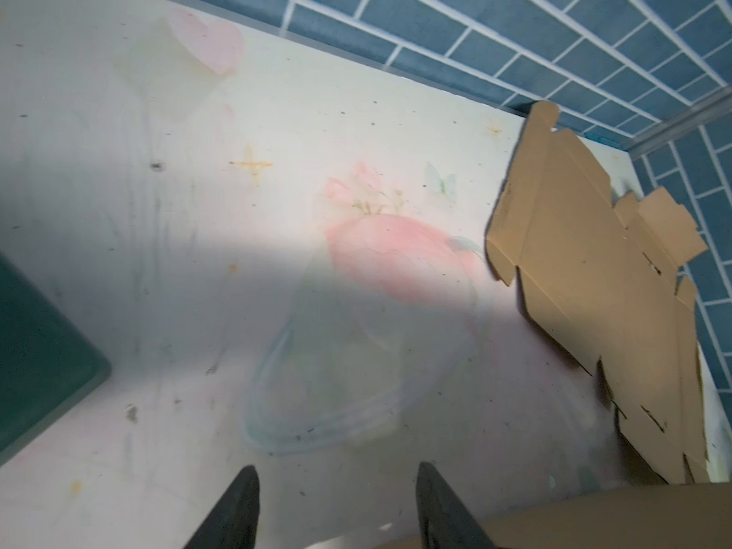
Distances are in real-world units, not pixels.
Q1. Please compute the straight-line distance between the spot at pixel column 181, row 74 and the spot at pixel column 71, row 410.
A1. Approx. 20.6 cm.

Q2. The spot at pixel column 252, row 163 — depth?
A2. Approx. 22.2 cm.

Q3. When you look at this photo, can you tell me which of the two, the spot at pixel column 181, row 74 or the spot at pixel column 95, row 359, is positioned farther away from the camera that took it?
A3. The spot at pixel column 181, row 74.

